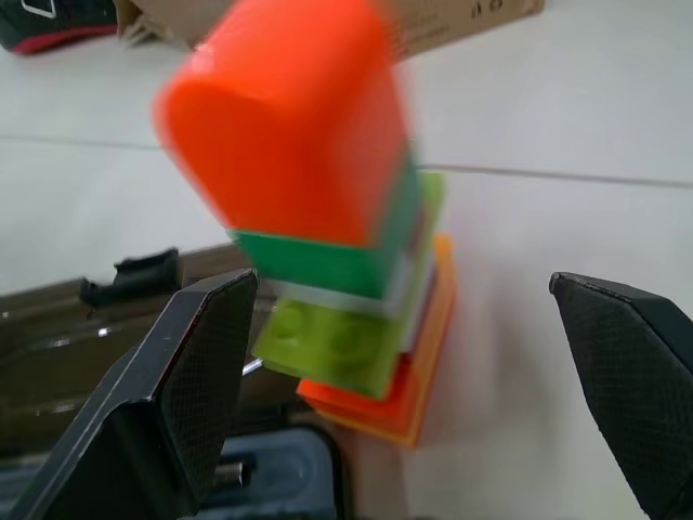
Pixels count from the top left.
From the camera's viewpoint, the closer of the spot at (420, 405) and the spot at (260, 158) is the spot at (260, 158).
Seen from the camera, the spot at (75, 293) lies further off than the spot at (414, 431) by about 8 cm.
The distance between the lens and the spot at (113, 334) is 20 cm.
